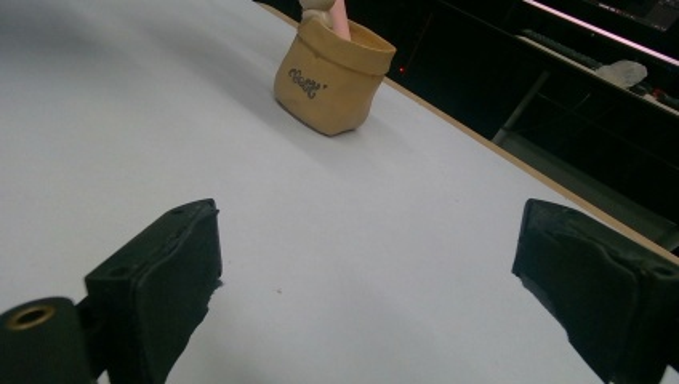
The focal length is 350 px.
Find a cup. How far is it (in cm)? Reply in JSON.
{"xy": [333, 79], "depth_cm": 26.0}
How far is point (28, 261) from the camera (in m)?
0.128
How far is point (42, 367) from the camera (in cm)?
4.6
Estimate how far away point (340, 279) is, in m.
0.176
